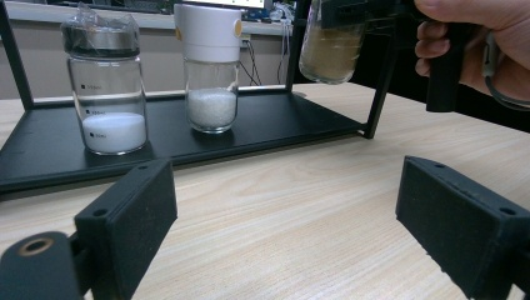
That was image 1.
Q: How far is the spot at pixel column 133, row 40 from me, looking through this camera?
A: 22.3 cm
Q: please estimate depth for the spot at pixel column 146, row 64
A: 148.8 cm
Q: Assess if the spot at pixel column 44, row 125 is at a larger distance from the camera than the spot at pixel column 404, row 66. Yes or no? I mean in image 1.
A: no
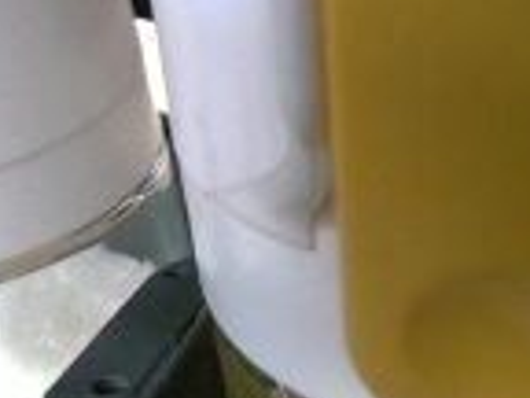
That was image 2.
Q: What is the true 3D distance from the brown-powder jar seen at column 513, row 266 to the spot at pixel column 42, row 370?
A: 10.7 cm
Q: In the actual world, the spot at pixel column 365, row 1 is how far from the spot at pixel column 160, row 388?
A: 4.3 cm
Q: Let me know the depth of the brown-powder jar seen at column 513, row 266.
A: 4.2 cm
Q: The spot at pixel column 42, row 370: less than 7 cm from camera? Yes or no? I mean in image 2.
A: no
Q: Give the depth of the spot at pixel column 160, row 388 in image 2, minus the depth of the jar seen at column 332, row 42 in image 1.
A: -19.1 cm
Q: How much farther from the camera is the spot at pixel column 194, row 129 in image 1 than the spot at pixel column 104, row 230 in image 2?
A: 19.0 cm
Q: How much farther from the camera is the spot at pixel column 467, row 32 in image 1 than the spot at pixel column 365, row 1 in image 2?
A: 18.8 cm
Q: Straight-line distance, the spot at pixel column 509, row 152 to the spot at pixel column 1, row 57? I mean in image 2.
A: 8.2 cm
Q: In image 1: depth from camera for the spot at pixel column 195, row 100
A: 28.9 cm
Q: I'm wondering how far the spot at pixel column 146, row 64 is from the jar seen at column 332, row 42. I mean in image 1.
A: 146.7 cm
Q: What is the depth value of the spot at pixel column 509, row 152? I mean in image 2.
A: 3.9 cm
